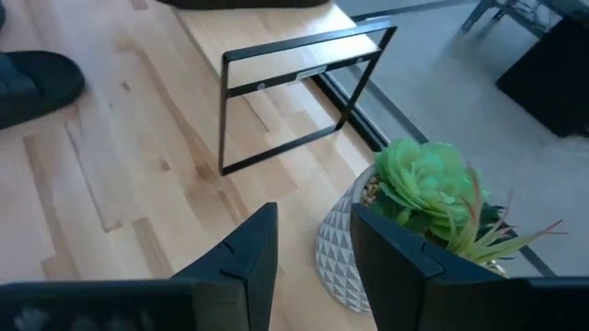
distance camera to pixel (492, 35)	2822 mm
pixel (570, 211) depth value	1804 mm
less depth (pixel (45, 267) vs pixel (132, 71))	Pixel (45, 267)
pixel (185, 196) camera distance	357 mm
